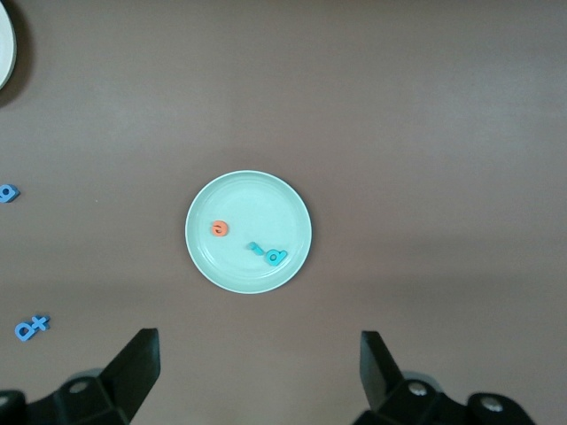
viewer distance to pixel (423, 48) (centimetres): 51.8
pixel (307, 319) camera depth (centimetres): 58.7
measured depth of pixel (410, 200) (centimetres): 55.4
range to pixel (412, 341) (centimetres): 59.1
estimated depth of pixel (410, 374) (centimetres): 60.1
camera range to pixel (340, 115) (centimetres): 53.5
